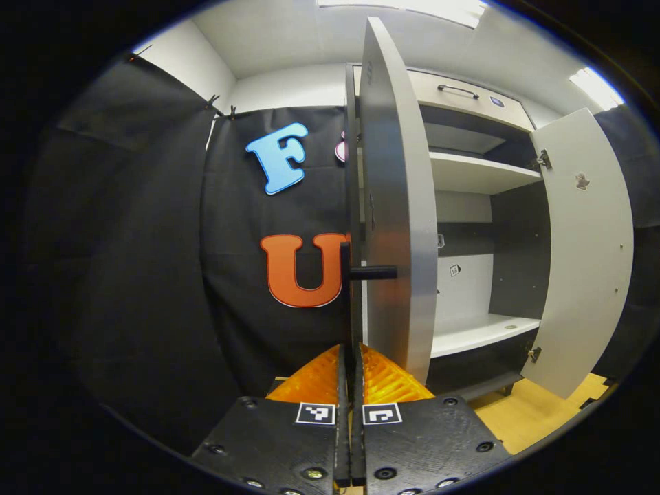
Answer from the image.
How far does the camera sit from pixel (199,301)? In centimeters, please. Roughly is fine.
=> 69 cm
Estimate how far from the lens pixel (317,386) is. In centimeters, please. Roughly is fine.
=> 8 cm
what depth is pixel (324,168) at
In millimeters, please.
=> 801 mm
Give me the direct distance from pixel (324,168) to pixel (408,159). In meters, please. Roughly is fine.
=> 0.75 m
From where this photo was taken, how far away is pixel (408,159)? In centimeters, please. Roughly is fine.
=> 12 cm
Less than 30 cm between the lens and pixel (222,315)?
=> no
